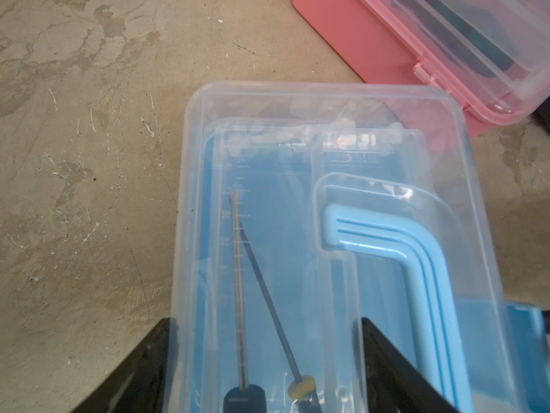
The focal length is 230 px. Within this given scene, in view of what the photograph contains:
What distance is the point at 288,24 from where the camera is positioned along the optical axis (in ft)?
0.924

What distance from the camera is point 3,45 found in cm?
24.4

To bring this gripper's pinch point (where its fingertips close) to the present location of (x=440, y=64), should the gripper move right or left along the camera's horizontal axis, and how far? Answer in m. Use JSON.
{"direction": "right", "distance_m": 0.140}

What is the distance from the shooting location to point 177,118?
0.242 m

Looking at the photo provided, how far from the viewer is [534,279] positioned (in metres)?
0.237

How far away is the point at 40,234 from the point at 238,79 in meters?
0.244

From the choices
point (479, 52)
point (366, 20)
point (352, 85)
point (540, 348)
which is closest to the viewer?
point (540, 348)

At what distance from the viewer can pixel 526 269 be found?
9.37 inches

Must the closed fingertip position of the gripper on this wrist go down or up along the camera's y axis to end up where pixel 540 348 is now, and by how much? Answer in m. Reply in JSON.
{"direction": "down", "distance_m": 0.023}

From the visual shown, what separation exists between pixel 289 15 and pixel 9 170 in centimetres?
34.3

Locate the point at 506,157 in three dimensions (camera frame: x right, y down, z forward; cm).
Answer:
(25.6, -5.1, 26.4)

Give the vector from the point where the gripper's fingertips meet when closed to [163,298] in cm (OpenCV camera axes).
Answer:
(-9.7, 2.8, 10.8)

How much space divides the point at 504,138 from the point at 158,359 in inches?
14.77

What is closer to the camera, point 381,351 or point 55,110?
point 381,351

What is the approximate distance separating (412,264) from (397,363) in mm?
46

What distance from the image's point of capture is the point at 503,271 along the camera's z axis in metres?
0.235

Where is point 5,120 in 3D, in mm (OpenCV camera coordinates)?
(-279, -83, 226)

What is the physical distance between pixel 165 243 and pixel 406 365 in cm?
20.2

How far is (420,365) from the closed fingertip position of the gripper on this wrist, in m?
0.066

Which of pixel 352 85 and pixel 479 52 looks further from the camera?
pixel 352 85

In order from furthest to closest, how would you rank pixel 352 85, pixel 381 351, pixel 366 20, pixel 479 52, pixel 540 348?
1. pixel 352 85
2. pixel 366 20
3. pixel 479 52
4. pixel 540 348
5. pixel 381 351

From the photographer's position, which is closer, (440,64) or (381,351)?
(381,351)

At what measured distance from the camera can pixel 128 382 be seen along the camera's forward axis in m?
0.063

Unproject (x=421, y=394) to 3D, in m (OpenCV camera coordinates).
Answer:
(0.038, 0.046, 0.062)

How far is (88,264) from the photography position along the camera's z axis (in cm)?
20.4

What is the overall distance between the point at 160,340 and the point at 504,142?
0.370 metres

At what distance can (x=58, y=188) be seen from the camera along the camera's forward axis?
216 mm
